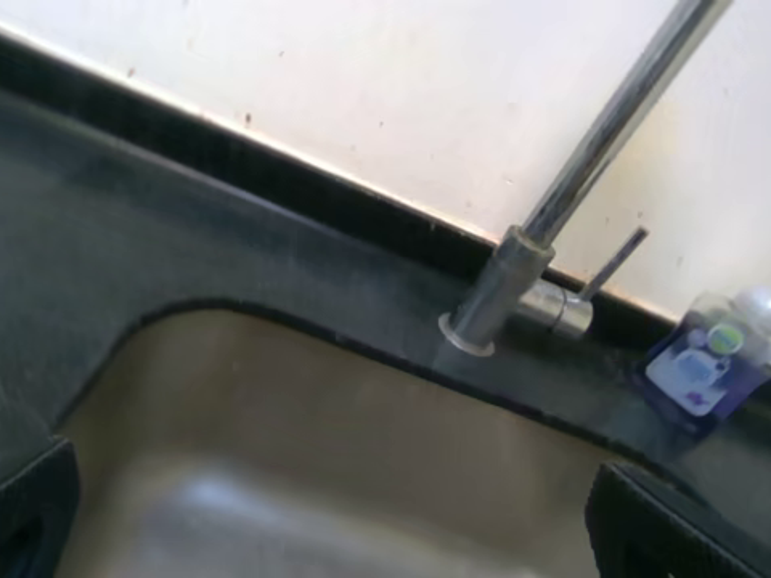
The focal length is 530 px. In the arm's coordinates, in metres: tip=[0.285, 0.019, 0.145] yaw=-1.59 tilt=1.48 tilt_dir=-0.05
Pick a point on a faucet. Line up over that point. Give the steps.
Faucet: pixel (513, 291)
Going straight down, the gripper lands: below the image
Offset right in the image ≈ 0.158 m
Offset up in the image ≈ 0.252 m
Image right, in the arm's axes = (cos(yaw), sin(yaw)) = (cos(-1.59), sin(-1.59)) = (-0.019, -1.000)
Image up, in the arm's axes = (-sin(yaw), cos(yaw)) = (1.000, -0.019)
Move = offset right × image right + offset up × image up = 0.158 × (-0.019, -1.000) + 0.252 × (1.000, -0.019) = (0.249, -0.163) m
Goal = tip + move = (0.285, 0.019) + (0.249, -0.163) = (0.534, -0.144) m
Distance to move = √(0.249² + (-0.163)²) = 0.298 m
Lined up to begin with (within 0.02 m)? 0.298 ≥ 0.02, so no
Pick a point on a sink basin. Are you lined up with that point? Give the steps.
Sink basin: pixel (216, 400)
Going straight down, the gripper lands: below the image
Offset right in the image ≈ -0.019 m
Offset up in the image ≈ 0.197 m
Image right, in the arm's axes = (cos(yaw), sin(yaw)) = (cos(-1.59), sin(-1.59)) = (-0.019, -1.000)
Image up, in the arm's axes = (-sin(yaw), cos(yaw)) = (1.000, -0.019)
Move = offset right × image right + offset up × image up = -0.019 × (-0.019, -1.000) + 0.197 × (1.000, -0.019) = (0.197, 0.015) m
Goal = tip + move = (0.285, 0.019) + (0.197, 0.015) = (0.482, 0.034) m
Distance to move = √(0.197² + 0.015²) = 0.198 m
Lined up (within 0.02 m)? 0.198 ≥ 0.02, so no
